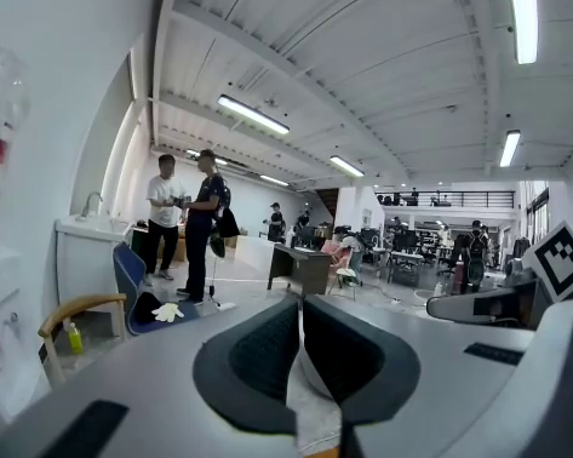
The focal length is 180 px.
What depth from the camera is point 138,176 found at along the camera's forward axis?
3584 mm

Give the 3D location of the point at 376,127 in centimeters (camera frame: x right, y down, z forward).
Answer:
(147.0, -164.8, 251.2)

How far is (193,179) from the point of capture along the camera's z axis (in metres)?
4.606

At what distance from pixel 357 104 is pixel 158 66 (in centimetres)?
267.5

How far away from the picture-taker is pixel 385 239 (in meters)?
4.525

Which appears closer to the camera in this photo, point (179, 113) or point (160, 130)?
point (179, 113)

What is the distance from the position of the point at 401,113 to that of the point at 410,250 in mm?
3367

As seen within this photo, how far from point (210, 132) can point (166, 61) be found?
2.101 metres

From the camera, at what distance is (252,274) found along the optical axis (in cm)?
343.1

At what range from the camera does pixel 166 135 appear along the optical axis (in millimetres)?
3627

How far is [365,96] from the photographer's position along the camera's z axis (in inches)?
73.46

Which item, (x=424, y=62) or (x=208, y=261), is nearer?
(x=424, y=62)

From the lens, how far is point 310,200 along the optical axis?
18.720ft

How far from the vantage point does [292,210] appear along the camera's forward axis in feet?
18.190

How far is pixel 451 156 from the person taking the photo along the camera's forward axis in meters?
2.630

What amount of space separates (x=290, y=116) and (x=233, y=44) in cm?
162.1

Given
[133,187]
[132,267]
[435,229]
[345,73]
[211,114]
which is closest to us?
[132,267]

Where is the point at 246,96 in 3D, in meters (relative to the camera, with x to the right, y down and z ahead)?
(-0.630, -1.976, 2.301)

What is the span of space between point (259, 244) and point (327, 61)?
348.7 cm

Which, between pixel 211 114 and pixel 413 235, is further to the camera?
pixel 413 235

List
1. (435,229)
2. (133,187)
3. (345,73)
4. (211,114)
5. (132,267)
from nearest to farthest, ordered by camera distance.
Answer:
(132,267), (345,73), (211,114), (133,187), (435,229)

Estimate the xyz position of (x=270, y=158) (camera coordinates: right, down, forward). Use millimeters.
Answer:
(-445, -1918, 4705)

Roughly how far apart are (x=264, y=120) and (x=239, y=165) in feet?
8.510
